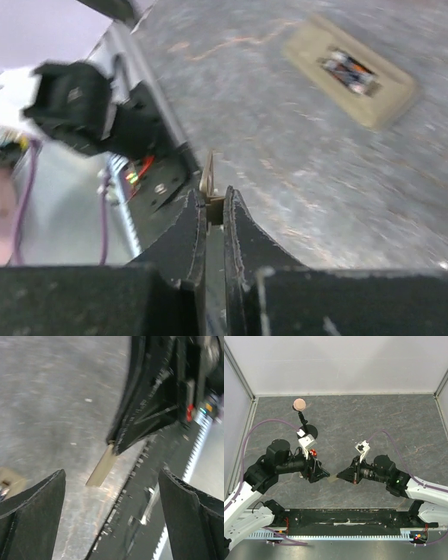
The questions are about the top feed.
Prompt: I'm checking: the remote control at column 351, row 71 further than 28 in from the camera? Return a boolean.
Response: False

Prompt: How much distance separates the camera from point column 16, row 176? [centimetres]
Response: In camera coordinates, point column 16, row 176 has a depth of 76 cm.

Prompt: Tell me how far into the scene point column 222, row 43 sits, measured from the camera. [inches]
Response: Seen from the camera, point column 222, row 43 lies at a depth of 18 in.

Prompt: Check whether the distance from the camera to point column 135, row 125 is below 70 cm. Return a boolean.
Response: True

